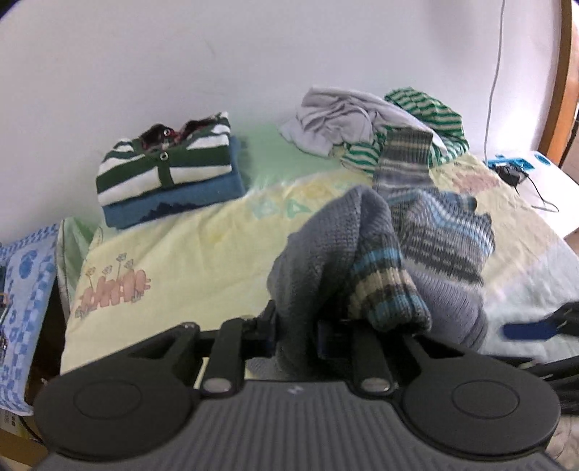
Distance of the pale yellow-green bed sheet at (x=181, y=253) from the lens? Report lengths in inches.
I'd estimate 13.0 in.
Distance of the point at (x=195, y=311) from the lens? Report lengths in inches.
I'd estimate 10.6 in.
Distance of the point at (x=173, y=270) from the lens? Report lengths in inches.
I'd estimate 12.2 in.
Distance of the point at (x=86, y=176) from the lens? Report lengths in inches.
I'd estimate 18.7 in.
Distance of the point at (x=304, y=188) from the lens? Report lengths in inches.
I'd estimate 16.4 in.
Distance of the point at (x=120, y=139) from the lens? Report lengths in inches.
I'd estimate 16.7 in.
